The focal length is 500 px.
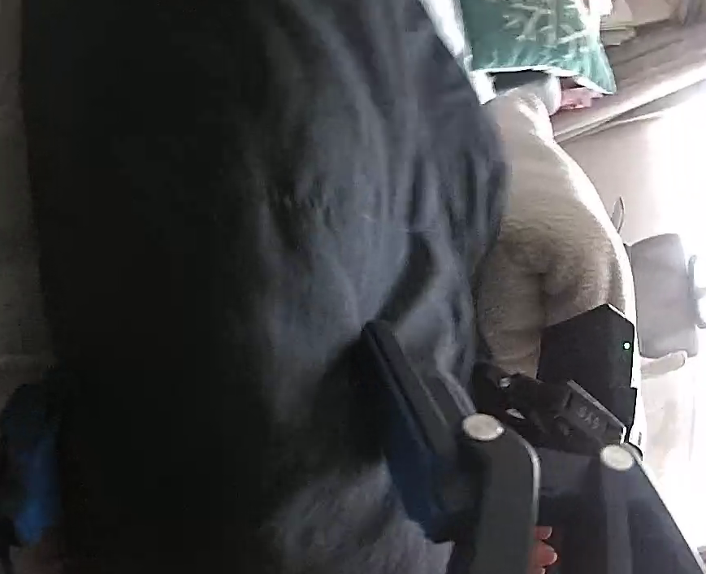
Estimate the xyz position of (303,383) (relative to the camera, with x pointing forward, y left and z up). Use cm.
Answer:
(10.6, 1.0, -2.1)

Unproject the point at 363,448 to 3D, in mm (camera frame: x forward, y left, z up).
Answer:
(120, -4, -40)

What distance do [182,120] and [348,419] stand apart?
78 mm

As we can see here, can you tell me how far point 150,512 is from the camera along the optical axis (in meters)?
0.095

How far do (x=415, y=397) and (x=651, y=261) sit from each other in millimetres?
2301

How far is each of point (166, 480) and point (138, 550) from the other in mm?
20

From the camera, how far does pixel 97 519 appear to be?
0.312 feet

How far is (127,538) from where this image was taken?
0.095 metres

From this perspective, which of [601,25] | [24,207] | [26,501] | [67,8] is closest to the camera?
[26,501]

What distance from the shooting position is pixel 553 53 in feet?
2.479

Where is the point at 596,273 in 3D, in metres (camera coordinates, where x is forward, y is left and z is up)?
(0.364, -0.195, 0.004)

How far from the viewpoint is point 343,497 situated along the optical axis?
0.115m

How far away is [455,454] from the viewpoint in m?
0.090

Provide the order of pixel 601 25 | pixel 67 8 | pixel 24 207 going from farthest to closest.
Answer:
pixel 601 25 → pixel 24 207 → pixel 67 8

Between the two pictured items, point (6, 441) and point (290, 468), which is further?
point (290, 468)

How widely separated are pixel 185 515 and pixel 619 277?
1.255ft

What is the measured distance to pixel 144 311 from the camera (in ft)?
0.313

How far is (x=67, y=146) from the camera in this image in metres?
0.096

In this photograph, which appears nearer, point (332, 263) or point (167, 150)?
point (167, 150)

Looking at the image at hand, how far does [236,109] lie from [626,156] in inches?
96.37

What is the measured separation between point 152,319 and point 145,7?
0.071 metres

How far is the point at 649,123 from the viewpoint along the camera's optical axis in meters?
2.014

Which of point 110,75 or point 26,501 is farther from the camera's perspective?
point 110,75
